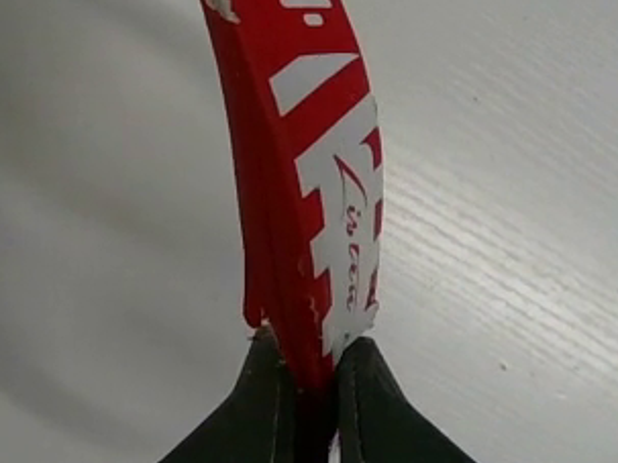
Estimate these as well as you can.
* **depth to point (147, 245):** 32 cm
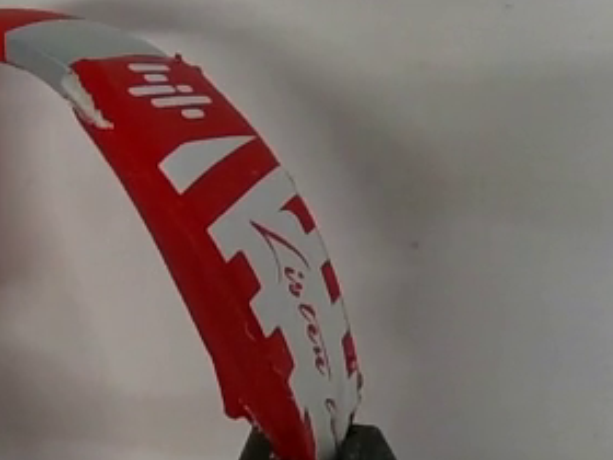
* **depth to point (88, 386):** 26 cm
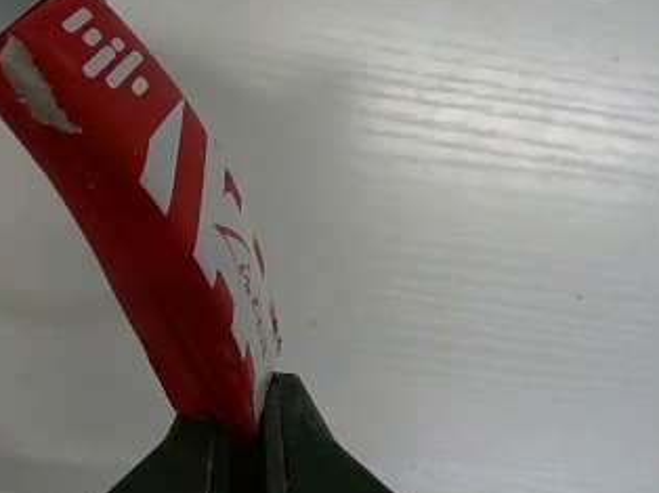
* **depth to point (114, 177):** 10 cm
